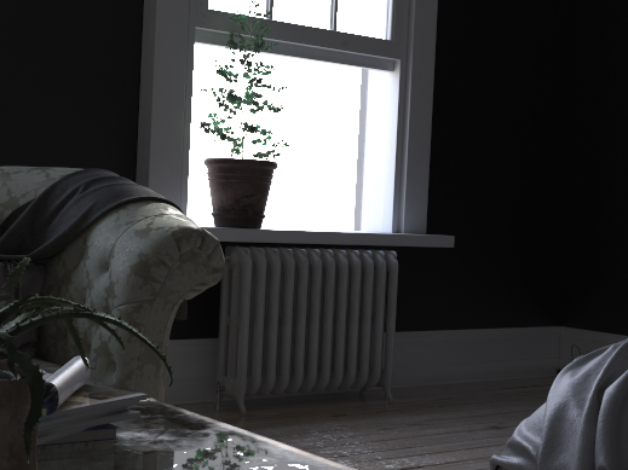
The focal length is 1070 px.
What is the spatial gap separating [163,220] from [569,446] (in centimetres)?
152

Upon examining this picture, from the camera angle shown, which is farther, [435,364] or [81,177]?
[435,364]

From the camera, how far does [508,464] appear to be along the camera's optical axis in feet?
12.2

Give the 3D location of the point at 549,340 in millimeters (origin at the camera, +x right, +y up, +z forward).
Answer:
(1552, -694, 7156)

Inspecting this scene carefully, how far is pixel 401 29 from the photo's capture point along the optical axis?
6124 mm

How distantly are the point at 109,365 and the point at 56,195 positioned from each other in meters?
0.78

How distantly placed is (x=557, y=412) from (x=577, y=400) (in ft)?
0.26

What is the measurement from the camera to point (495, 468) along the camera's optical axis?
3867mm

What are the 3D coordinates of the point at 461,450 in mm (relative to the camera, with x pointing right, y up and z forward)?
(644, -943, 4735)

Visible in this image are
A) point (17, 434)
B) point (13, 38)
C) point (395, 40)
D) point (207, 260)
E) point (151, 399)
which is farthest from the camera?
point (395, 40)

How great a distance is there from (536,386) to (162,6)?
3.32 metres

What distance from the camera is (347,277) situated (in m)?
5.61

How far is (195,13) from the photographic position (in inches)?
208

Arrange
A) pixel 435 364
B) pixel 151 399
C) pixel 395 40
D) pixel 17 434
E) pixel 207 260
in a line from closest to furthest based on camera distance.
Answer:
pixel 17 434 → pixel 151 399 → pixel 207 260 → pixel 395 40 → pixel 435 364

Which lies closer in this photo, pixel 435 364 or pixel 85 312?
pixel 85 312

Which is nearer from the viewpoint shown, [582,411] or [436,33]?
[582,411]

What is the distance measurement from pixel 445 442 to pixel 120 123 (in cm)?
216

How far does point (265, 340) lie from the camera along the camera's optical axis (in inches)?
213

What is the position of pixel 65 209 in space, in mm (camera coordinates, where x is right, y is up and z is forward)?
(-902, 92, 3860)

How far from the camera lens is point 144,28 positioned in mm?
5217

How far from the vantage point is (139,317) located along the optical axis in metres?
3.42

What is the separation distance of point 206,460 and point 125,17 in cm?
370

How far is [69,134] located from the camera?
16.5 feet
